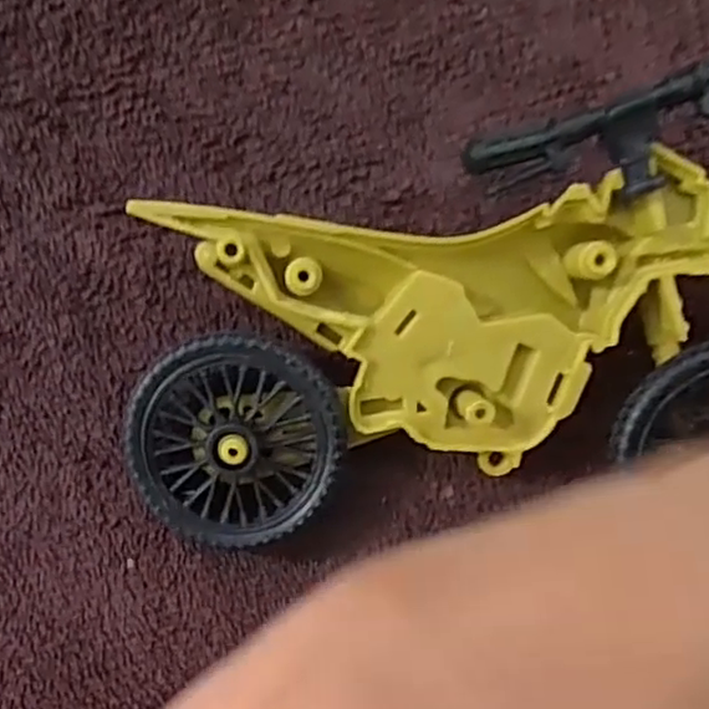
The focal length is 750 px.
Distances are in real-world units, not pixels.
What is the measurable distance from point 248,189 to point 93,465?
5.7cm

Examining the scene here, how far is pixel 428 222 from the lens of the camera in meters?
0.14

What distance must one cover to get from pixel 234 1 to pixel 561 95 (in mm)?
59

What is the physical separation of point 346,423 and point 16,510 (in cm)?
6.4

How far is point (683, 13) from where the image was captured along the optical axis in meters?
0.15

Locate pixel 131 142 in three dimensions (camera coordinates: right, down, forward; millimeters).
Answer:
(-40, -37, 136)

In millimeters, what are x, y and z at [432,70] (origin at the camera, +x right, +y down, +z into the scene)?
(13, -48, 142)

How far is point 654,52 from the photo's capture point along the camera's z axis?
0.15 meters

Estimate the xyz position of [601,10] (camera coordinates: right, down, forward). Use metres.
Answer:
(0.041, -0.057, 0.144)

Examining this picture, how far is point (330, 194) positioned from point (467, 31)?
1.39 inches

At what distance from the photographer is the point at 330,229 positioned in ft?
0.42

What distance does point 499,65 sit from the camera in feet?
0.47

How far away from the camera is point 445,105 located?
0.14 m

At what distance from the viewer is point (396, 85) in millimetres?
141

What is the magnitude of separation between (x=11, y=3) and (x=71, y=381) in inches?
2.55

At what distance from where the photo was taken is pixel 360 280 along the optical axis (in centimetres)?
13.5

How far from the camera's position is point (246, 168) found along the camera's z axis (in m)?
0.14

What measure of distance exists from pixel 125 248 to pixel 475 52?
70mm
